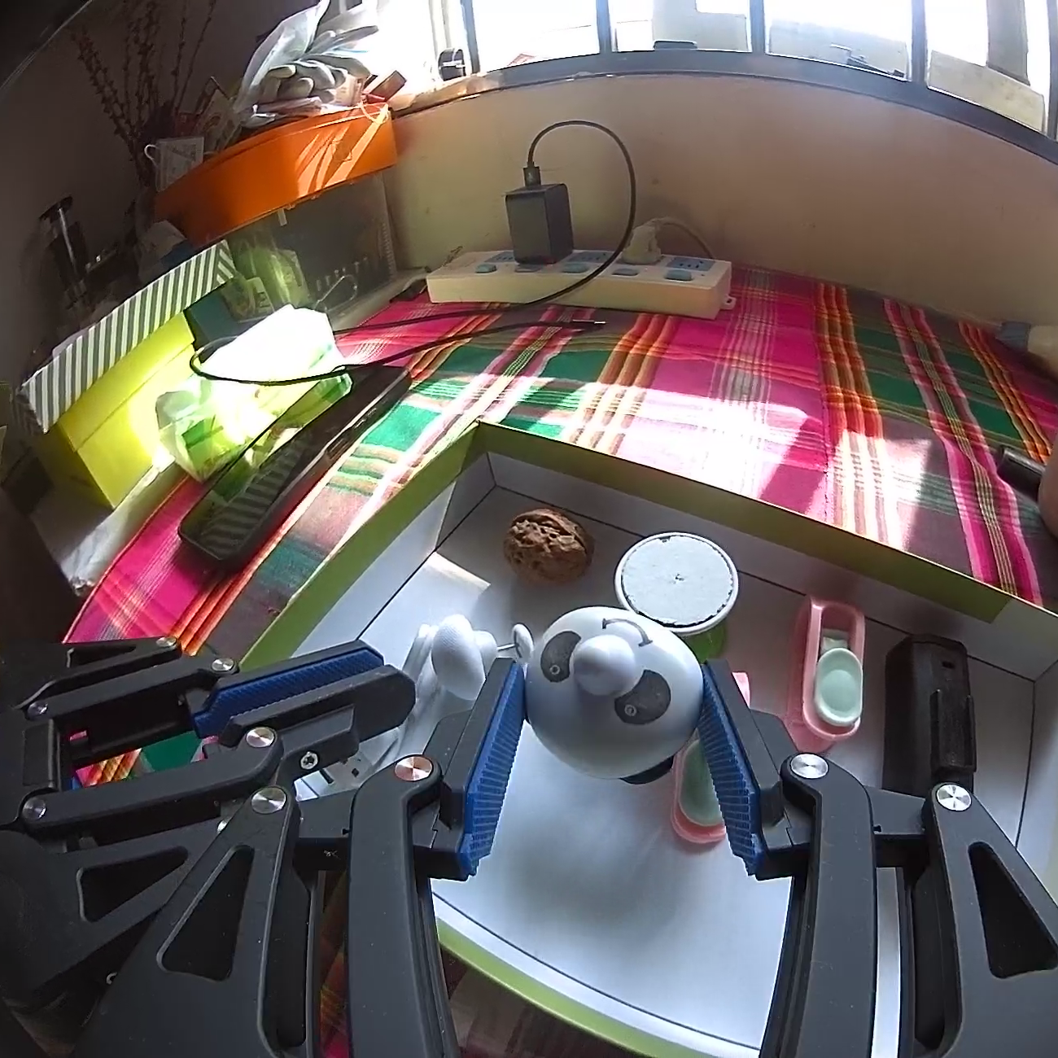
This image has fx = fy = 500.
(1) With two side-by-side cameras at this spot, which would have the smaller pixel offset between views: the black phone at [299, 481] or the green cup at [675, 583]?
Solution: The black phone
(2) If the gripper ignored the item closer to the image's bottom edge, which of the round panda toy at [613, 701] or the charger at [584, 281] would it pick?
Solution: The charger
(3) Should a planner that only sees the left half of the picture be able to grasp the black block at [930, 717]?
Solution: No
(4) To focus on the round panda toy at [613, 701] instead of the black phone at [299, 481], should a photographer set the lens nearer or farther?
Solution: Nearer
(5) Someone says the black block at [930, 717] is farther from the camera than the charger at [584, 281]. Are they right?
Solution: No
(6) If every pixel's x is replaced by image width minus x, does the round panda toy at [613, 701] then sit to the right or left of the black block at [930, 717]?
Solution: Right
